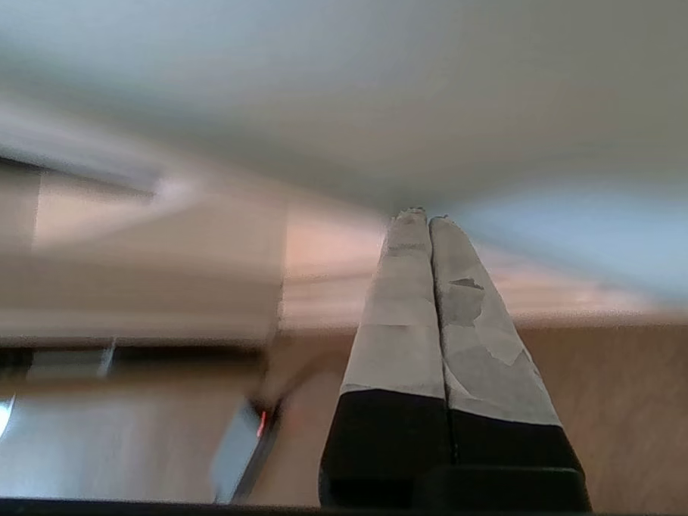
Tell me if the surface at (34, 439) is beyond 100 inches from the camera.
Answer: no
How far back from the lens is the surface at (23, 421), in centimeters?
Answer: around 216.6 centimeters
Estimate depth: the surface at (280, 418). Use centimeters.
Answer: around 108.8 centimeters
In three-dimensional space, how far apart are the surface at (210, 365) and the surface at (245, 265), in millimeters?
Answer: around 253 millimeters
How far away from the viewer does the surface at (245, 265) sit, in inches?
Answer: around 37.8 inches
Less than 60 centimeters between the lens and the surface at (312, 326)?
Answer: no
